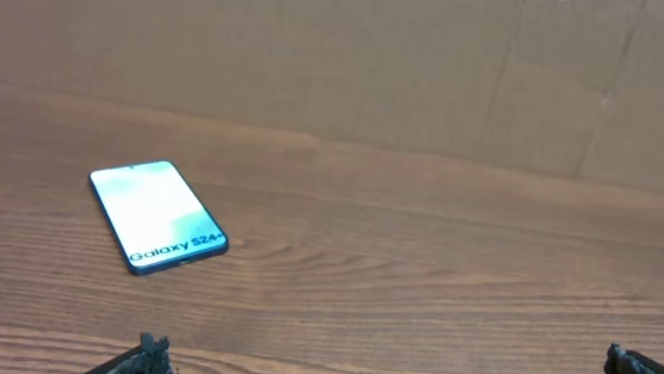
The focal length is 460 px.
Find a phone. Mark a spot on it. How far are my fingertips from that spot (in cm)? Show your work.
Where the fingertips would meet: at (388, 369), depth ≈ 9.5 cm
Phone: at (164, 228), depth ≈ 37.5 cm
Ahead = object depth − fingertip depth = 37.5 − 9.5 = 28.0 cm
Right of the fingertips ≈ -18.7 cm
Down from the fingertips ≈ -1.7 cm
Total distance = √(ahead² + right² + down²) = √(28.0² + (-18.7)² + (-1.7)²) = 33.7 cm
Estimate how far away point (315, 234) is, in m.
0.422
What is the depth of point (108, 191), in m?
0.404
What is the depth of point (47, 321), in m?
0.290
